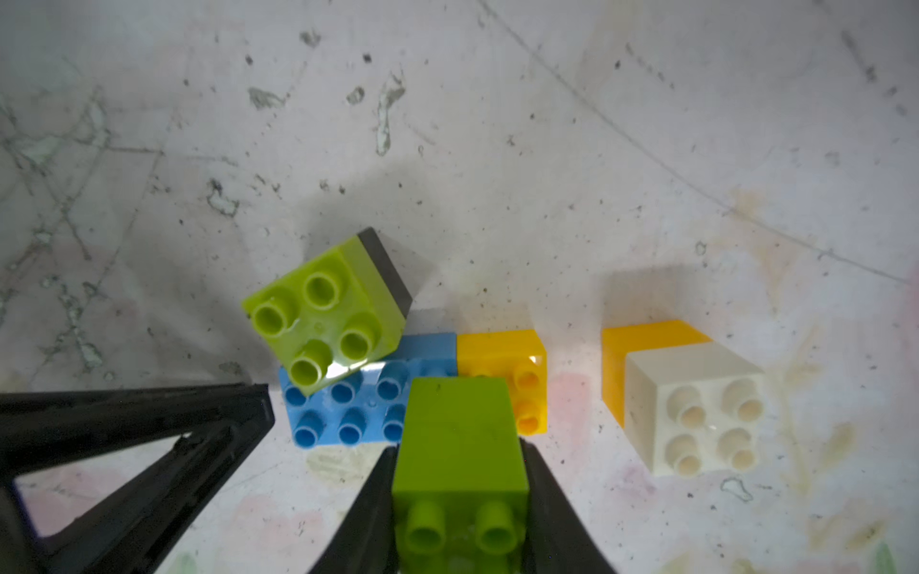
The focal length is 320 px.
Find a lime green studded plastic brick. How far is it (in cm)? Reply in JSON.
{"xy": [461, 487], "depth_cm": 7.5}
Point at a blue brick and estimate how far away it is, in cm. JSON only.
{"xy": [355, 411], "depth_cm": 11.8}
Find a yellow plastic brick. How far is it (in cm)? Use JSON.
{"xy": [509, 355], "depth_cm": 11.7}
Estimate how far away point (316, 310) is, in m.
0.088
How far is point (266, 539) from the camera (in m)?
0.160
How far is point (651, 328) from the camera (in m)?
0.126
